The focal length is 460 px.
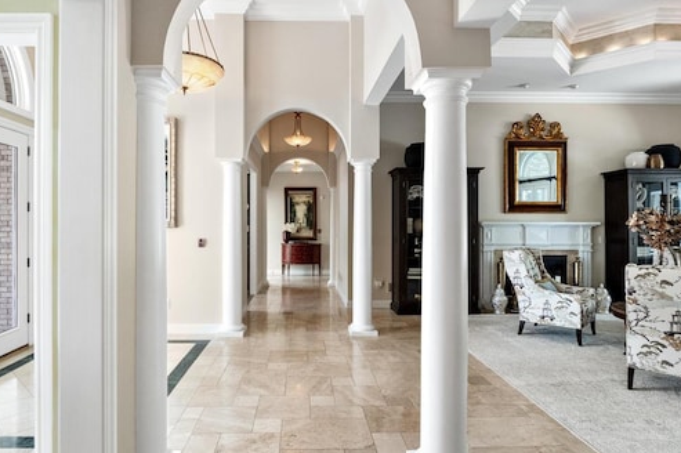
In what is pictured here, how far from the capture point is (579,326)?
498cm

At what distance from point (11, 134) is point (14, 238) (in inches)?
38.7

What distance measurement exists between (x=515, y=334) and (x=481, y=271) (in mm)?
1445

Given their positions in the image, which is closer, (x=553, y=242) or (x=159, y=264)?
(x=159, y=264)

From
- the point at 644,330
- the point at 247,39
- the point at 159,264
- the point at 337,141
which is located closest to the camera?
the point at 159,264

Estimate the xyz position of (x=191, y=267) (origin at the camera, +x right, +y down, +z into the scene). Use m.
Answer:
(-1.79, 0.49, 5.41)

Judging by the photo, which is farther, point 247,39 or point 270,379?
point 247,39

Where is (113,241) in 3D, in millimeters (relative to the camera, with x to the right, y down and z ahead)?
(-997, 64, 1969)

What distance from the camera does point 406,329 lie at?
18.8ft

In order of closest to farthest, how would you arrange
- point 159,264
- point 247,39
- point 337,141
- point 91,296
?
point 91,296, point 159,264, point 247,39, point 337,141

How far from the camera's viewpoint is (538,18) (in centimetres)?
517

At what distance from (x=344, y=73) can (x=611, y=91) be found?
4.05 meters

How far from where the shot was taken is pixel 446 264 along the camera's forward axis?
237cm

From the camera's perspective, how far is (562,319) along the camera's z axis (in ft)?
16.7

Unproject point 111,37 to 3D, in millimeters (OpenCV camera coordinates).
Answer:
(-1011, -831, 1953)

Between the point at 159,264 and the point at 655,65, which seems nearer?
the point at 159,264

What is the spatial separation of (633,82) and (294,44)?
14.7 ft

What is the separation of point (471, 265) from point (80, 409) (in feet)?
18.4

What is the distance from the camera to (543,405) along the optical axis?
11.3 feet

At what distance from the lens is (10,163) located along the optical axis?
164 inches

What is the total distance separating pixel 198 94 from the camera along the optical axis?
17.5 feet

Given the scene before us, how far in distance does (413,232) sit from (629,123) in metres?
3.60

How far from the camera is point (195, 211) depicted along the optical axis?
5.41m
